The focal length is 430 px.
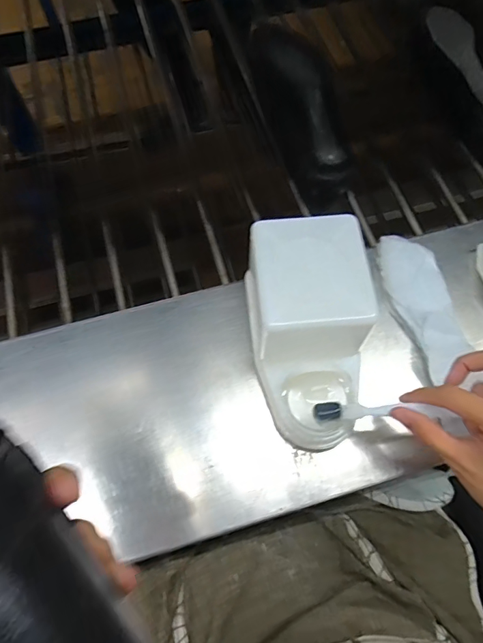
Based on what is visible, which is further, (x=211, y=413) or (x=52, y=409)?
(x=211, y=413)

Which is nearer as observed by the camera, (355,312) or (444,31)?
(355,312)

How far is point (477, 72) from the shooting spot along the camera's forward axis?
588 mm

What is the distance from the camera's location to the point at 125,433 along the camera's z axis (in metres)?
0.471

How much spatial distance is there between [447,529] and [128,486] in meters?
0.366

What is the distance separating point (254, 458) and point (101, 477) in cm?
16.5

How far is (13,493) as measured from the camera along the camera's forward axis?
0.169 m

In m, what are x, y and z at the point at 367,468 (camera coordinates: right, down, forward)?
(0.116, 0.136, 0.395)

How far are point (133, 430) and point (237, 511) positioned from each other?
0.146 metres

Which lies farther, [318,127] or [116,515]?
[318,127]

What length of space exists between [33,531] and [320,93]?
57.7cm

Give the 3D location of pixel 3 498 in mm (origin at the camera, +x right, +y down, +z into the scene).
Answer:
(-90, 67, 163)

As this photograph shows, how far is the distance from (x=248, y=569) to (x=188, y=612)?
7.3cm

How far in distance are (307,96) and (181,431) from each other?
445 mm

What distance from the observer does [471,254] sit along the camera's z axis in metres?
0.490

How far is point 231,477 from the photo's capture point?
0.482 m

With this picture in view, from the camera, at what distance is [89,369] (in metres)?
0.456

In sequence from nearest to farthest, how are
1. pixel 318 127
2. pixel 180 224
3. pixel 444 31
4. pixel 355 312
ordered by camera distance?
pixel 355 312 < pixel 318 127 < pixel 444 31 < pixel 180 224

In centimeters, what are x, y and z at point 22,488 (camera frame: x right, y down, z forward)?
(-8.9, 6.8, 17.5)

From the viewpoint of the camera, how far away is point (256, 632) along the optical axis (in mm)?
432

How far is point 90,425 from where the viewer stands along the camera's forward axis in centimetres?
45.3

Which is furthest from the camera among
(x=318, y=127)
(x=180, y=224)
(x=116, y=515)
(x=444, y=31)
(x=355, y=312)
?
(x=180, y=224)

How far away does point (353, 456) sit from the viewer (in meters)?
0.405
